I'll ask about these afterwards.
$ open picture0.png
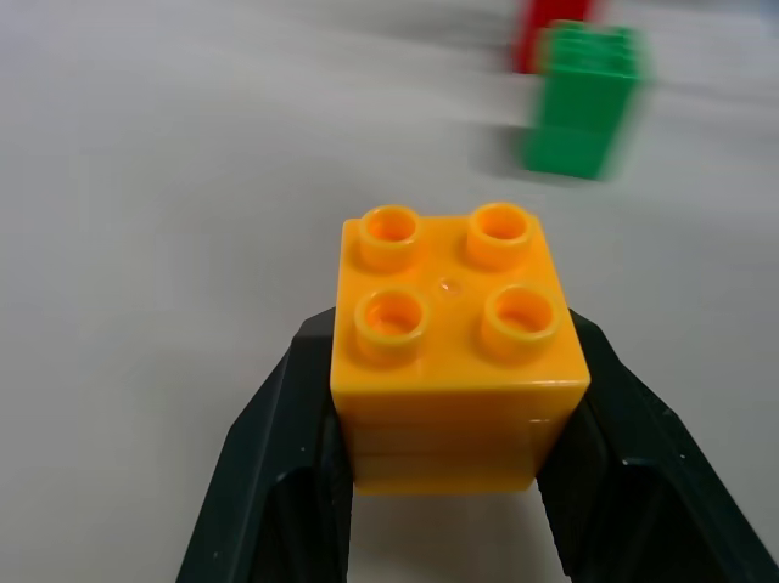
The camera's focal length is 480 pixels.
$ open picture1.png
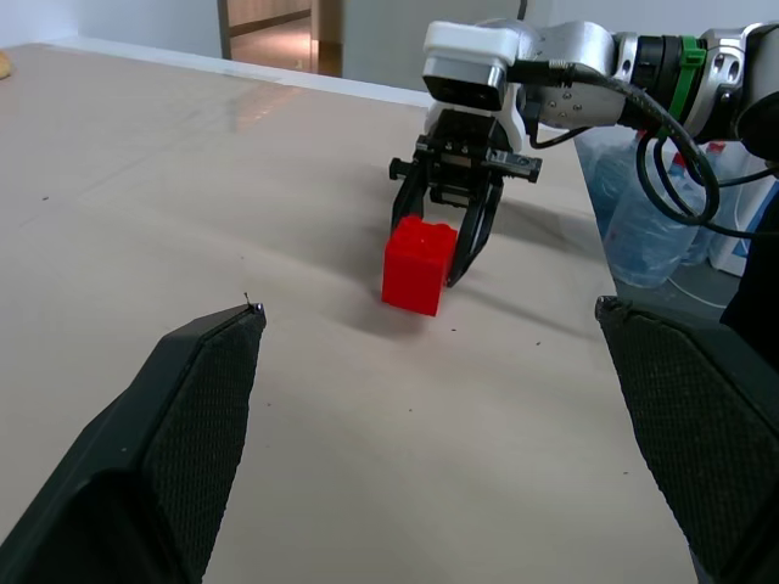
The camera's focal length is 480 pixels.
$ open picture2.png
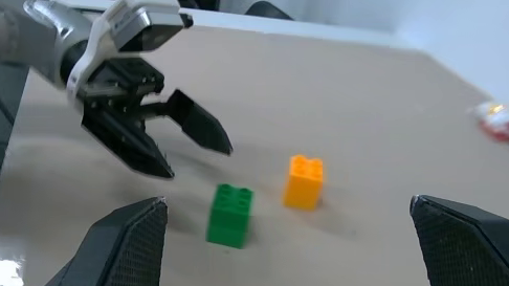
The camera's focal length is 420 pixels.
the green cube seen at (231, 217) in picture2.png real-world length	2 in
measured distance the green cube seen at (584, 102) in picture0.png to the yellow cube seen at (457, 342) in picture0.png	5 in
